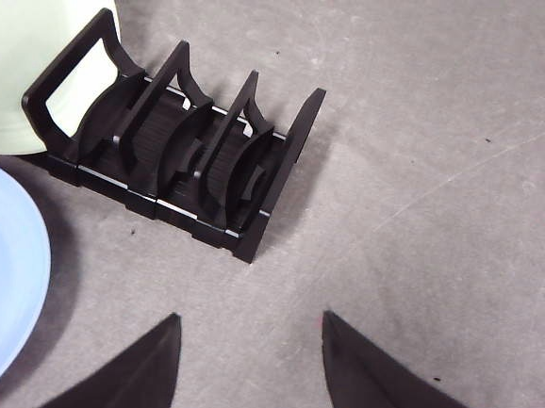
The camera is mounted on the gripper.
> Give the straight-line distance between the rack seen at (182, 161) and the tool tip. Answer in cm. Leave out the unit.
24.3
